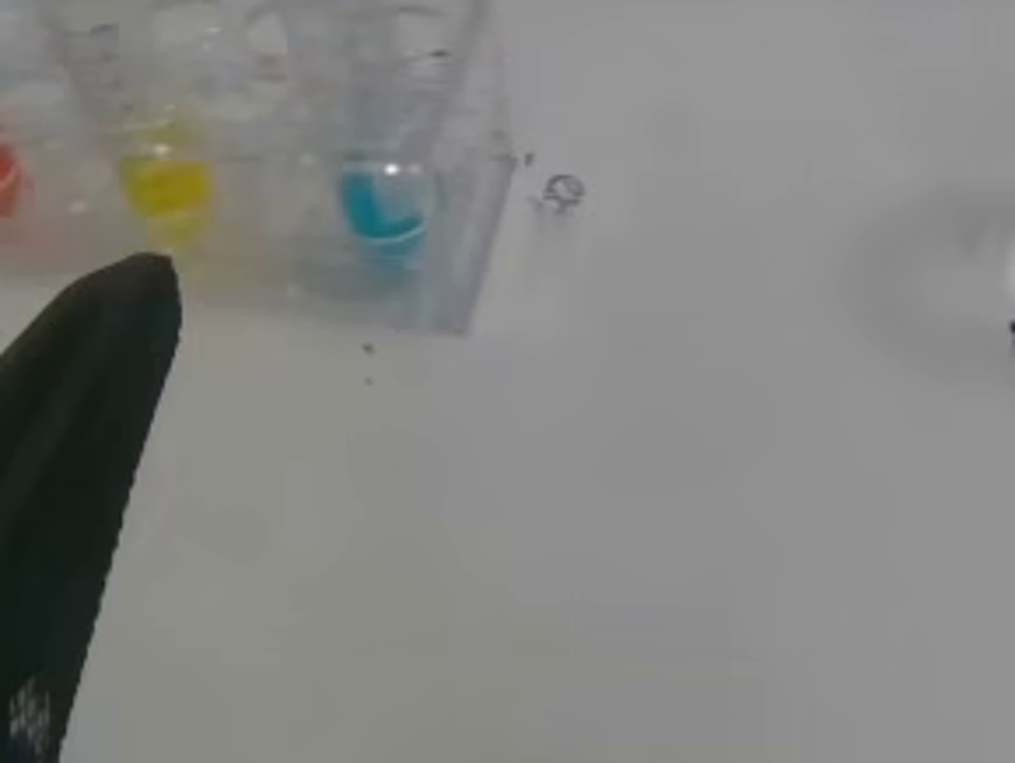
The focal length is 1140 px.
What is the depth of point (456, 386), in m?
0.35
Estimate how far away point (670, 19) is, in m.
0.45
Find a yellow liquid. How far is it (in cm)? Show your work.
Location: (166, 180)
Edge pixels: (126, 198), (209, 170)
Size in pixels = √((209 - 126)² + (198 - 170)²) = 88 px
Physical size ≈ 2.7 cm
Depth = focal length × physical size / size in pixels = 1140 × 2.7 / 88 = 35.0 cm
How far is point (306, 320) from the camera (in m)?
0.37
